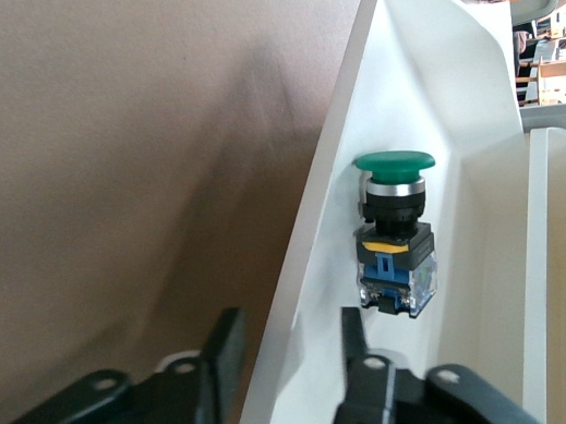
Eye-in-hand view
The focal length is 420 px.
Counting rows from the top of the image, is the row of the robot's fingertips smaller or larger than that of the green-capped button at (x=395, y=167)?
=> The row number is larger for the robot's fingertips.
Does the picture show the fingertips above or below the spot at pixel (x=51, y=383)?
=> The fingertips appear above the spot at pixel (x=51, y=383) in the picture.
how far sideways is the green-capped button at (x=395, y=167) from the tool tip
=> About 0.045 meters to the right, I think.
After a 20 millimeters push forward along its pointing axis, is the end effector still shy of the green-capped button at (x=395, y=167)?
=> Yep.
